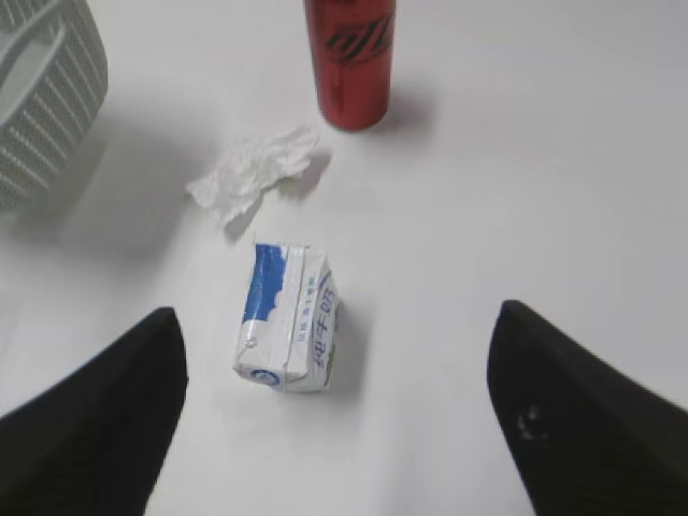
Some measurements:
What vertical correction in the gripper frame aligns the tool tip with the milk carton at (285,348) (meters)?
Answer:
It's 0.074 m down.
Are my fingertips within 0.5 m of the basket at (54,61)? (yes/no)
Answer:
Yes
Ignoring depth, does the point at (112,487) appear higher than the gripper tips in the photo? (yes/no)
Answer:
No.
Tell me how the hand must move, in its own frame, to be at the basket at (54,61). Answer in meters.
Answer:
Move the gripper 0.147 m left, 0.042 m up and 0.197 m forward.
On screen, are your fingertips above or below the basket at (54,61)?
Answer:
The fingertips appear below the basket at (54,61) in the photo.
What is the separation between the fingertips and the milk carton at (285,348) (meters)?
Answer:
0.128 m, roughly.
